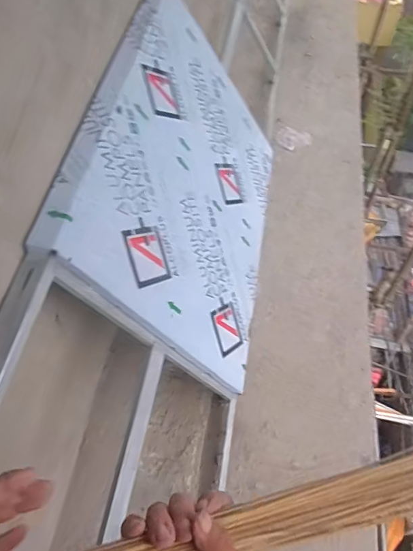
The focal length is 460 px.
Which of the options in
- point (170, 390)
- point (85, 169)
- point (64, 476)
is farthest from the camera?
point (170, 390)

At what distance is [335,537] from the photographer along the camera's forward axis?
3.935 feet

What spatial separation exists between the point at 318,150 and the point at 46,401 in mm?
1532

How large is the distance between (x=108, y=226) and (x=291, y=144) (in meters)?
1.225

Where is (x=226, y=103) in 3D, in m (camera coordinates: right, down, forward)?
(0.073, -0.618, 1.667)

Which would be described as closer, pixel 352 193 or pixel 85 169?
pixel 85 169

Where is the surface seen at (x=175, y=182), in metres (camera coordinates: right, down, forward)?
(-0.087, -0.267, 1.343)

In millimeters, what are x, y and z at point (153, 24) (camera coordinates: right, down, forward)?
(-154, -741, 1388)

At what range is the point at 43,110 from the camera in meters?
1.018

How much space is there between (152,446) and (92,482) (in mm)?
188

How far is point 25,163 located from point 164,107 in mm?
488

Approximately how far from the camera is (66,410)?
1.234 metres

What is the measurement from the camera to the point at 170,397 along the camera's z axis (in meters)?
1.428

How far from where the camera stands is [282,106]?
2155 mm

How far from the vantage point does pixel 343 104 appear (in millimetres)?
2188

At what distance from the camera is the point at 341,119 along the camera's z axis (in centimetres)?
214.5

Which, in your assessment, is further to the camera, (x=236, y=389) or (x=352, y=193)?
(x=352, y=193)

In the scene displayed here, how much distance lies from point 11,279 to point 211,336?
0.600 metres

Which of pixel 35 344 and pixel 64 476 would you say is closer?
pixel 35 344

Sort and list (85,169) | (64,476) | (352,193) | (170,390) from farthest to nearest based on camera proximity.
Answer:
(352,193)
(170,390)
(64,476)
(85,169)

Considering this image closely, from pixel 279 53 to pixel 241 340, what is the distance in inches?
61.02

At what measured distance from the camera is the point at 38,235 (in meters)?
0.960

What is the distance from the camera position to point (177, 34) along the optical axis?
4.746ft
